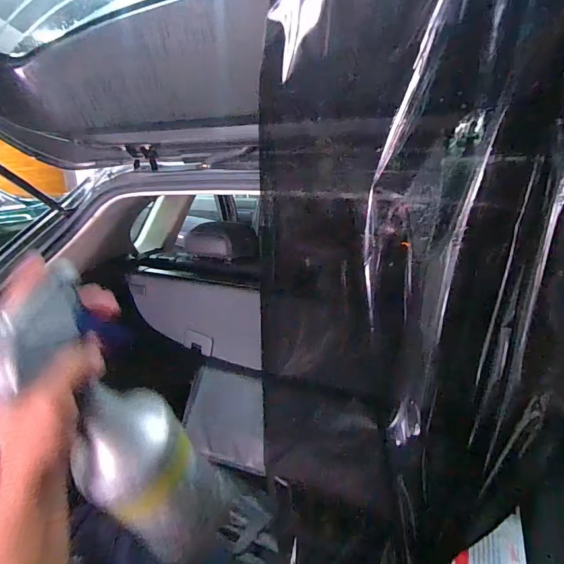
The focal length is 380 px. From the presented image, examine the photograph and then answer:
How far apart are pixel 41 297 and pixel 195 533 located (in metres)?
0.269

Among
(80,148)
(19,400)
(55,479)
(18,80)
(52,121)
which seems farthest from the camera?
(80,148)

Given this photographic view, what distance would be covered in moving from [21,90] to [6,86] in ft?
0.132

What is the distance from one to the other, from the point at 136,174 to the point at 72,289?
67.6cm

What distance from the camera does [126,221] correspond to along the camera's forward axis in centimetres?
105.0

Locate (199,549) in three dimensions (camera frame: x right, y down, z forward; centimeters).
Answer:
(-8.0, 25.8, 37.9)

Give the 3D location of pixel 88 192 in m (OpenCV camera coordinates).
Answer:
(-0.489, -0.229, 0.955)

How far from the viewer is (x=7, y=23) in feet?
2.065

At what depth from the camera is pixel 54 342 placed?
0.271 m

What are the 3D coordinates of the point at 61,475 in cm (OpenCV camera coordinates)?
(-16.2, 14.1, 28.3)

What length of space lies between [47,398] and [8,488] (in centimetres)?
6.8

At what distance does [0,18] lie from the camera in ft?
2.030

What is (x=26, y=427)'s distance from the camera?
0.251 metres

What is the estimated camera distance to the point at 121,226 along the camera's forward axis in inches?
40.82

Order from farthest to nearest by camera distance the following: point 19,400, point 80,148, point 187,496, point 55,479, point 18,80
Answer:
point 80,148 → point 18,80 → point 187,496 → point 55,479 → point 19,400

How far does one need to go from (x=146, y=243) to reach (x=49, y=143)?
0.475 meters

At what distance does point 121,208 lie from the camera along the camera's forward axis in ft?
3.225

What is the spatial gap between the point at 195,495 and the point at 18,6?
0.800 meters

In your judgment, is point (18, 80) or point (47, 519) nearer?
point (47, 519)

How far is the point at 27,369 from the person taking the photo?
0.250 meters

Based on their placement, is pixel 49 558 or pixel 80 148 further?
pixel 80 148

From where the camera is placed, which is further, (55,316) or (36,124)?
(36,124)

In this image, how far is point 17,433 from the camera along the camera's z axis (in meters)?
0.253
